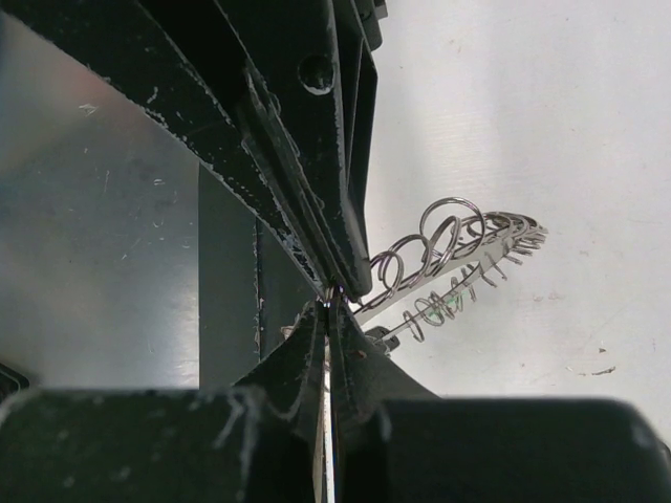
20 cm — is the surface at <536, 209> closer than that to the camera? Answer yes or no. No
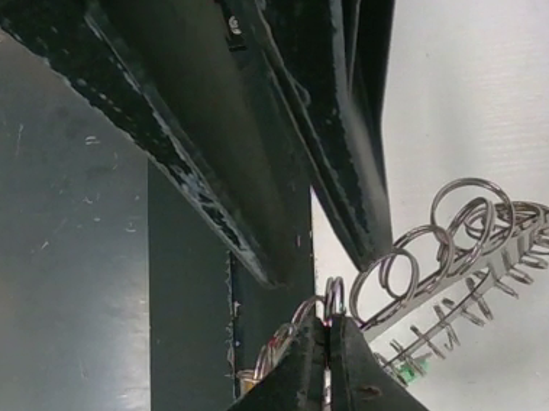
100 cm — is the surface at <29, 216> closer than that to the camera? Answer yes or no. Yes
